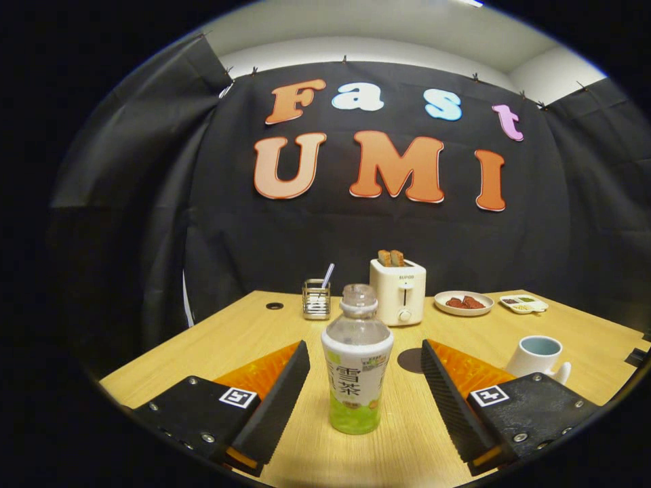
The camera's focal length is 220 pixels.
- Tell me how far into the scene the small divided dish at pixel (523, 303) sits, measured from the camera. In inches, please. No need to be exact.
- 17 inches.
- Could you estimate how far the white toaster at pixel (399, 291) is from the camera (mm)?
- 450 millimeters.
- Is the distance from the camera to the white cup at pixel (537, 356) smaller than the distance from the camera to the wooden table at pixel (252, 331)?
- Yes.
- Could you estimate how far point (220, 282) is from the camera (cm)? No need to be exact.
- 80 centimeters.
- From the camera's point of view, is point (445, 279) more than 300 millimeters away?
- Yes.
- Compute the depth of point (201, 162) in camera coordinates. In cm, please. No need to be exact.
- 82 centimeters.
